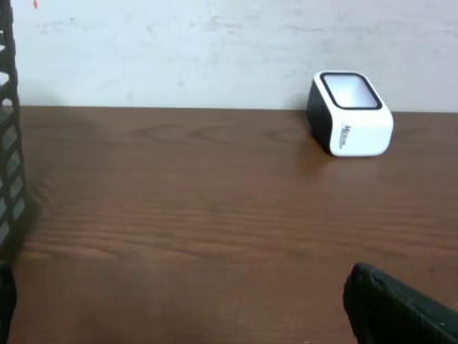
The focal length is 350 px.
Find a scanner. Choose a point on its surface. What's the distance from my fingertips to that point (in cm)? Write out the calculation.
Where the fingertips would meet: at (175, 281), depth ~ 9.5 cm
Scanner: at (350, 115), depth ~ 45.3 cm
Forward = object depth - fingertip depth = 45.3 - 9.5 = 35.8 cm
Right of the fingertips ~ 22.7 cm
Down from the fingertips ~ -9.0 cm
Distance = sqrt(forward**2 + right**2 + down**2) = sqrt(35.8**2 + 22.7**2 + (-9.0)**2) = 43.3 cm
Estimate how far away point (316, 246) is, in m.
0.342
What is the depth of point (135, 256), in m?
0.323
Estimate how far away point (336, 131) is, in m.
0.460
